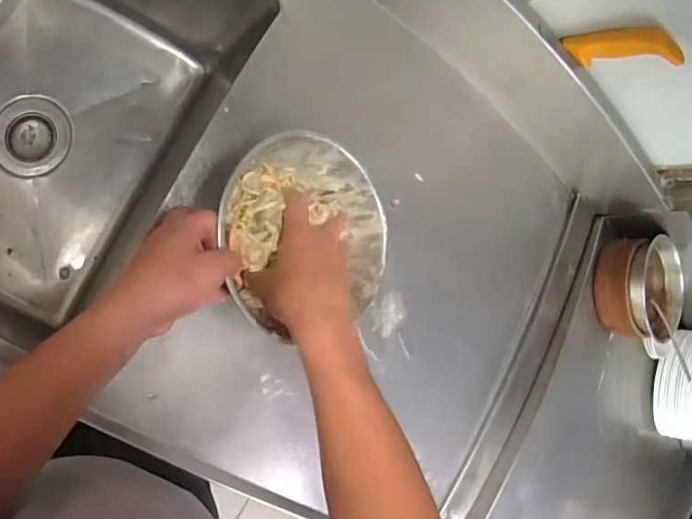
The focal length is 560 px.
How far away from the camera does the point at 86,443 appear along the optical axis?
0.453 metres

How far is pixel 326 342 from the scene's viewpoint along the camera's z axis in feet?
1.378

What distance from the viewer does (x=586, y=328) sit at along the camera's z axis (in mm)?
778

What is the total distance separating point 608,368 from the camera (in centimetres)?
81.9

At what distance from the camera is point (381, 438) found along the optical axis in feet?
1.332

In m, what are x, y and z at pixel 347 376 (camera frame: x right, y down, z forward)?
(0.002, 0.087, 0.415)

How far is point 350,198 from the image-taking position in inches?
22.07

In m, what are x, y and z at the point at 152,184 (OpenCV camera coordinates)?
(-0.259, -0.107, 0.727)

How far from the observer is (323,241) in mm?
474

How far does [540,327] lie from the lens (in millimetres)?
765

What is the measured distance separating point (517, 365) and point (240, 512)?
3.188 ft

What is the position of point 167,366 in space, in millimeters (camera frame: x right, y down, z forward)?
(-172, 104, 515)

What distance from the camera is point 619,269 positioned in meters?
0.775

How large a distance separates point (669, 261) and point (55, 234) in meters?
0.921
